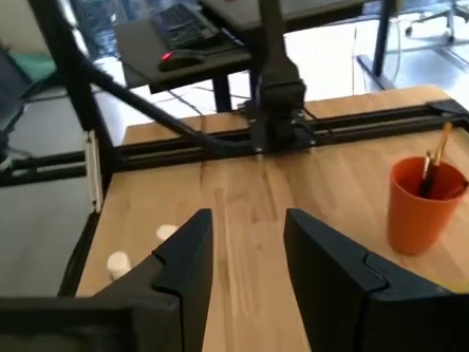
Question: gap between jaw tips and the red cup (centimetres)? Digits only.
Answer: 39.2

